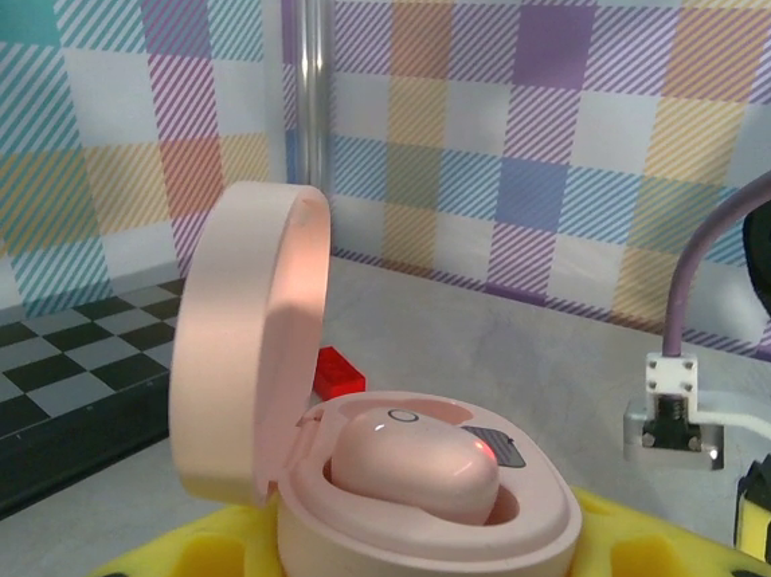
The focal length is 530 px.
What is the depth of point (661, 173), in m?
0.618
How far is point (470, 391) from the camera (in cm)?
46.6
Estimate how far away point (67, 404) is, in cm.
34.0
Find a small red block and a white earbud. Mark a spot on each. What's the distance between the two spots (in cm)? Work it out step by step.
Small red block: at (336, 379), depth ~ 42.7 cm
White earbud: at (395, 455), depth ~ 6.1 cm
Difference in the image plane ~ 7.4 cm
Depth difference = 42.7 - 6.1 = 36.6 cm
Straight-line distance = sqrt(difference in the image plane**2 + depth difference**2) = sqrt(7.4**2 + 36.6**2) = 37.3 cm
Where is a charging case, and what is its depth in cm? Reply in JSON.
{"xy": [378, 569], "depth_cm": 5.2}
